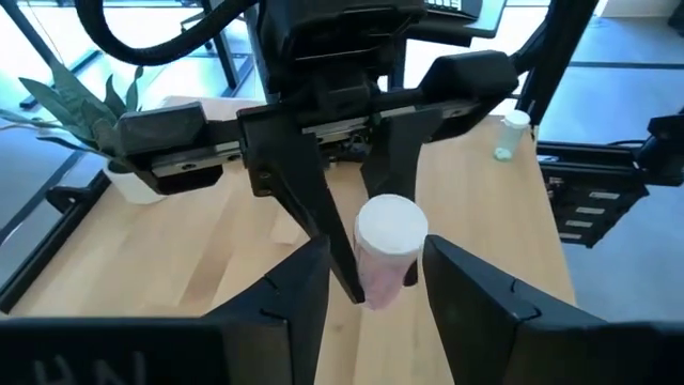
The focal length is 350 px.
(1) Which one, the white ribbed cap at 390,230 or the bottle at 516,121, is not the leftmost of the two?
Solution: the bottle
(2) Moving from the bottle at 516,121 to the white ribbed cap at 390,230, does the horizontal pixel coordinate increase?
Solution: no
